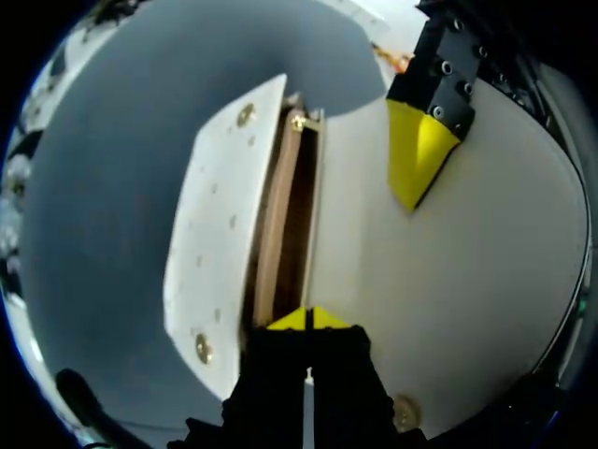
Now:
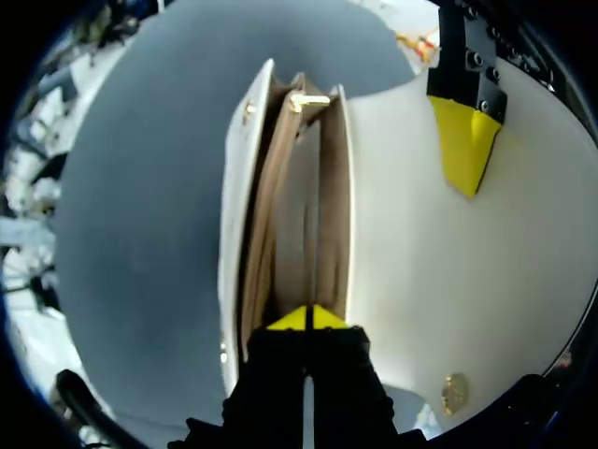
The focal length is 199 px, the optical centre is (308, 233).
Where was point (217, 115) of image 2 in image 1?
[185, 117]
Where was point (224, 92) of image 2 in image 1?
[196, 94]
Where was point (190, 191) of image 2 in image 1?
[149, 190]
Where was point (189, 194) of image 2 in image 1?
[148, 192]
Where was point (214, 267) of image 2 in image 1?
[164, 268]
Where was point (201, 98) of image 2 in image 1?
[174, 98]
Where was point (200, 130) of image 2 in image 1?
[167, 130]
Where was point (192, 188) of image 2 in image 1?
[152, 187]
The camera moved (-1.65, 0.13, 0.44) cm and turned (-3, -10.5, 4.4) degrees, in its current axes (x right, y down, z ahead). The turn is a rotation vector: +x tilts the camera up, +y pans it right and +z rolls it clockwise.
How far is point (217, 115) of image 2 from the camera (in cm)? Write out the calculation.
Same point in image 1: (185, 117)
Lens distortion: too large to triangulate
Depth ≈ 18.8 cm
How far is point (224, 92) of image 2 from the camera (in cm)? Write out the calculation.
Same point in image 1: (196, 94)
Lens distortion: too large to triangulate
Depth ≈ 19.1 cm
